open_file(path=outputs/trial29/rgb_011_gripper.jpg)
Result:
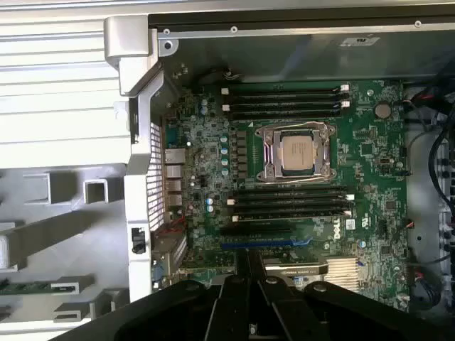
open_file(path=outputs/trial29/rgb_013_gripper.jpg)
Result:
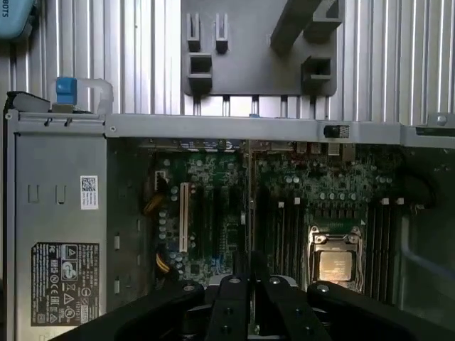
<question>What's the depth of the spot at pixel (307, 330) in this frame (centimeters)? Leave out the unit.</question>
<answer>7</answer>
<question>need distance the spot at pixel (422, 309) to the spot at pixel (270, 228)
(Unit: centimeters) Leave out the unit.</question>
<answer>20</answer>
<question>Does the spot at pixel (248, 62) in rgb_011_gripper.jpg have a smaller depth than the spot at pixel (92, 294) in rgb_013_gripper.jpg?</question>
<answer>no</answer>
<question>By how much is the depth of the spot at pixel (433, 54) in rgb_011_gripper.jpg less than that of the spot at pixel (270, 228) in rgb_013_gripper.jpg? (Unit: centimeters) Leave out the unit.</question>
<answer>9</answer>
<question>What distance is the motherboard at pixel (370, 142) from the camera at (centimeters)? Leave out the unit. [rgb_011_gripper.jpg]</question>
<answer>35</answer>
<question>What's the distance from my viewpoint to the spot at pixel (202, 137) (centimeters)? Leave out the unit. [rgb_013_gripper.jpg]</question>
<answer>21</answer>
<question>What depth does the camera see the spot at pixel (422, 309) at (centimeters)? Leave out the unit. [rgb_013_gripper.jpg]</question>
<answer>33</answer>
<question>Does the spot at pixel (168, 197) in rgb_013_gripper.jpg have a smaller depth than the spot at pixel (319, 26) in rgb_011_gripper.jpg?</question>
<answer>no</answer>
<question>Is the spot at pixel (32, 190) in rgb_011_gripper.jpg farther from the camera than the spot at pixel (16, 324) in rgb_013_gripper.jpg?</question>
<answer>yes</answer>
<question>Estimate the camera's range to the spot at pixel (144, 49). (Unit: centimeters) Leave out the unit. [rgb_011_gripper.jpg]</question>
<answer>21</answer>
